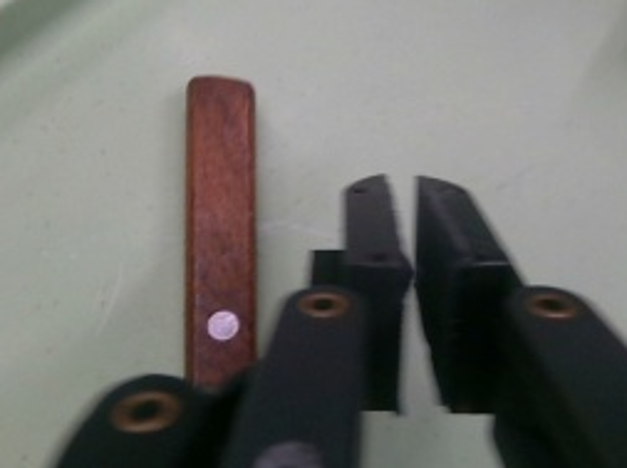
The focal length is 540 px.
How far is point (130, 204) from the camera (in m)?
0.12
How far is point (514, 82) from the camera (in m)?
0.17
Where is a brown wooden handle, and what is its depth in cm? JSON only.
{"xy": [221, 97], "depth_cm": 13.0}
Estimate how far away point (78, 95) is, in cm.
13.0
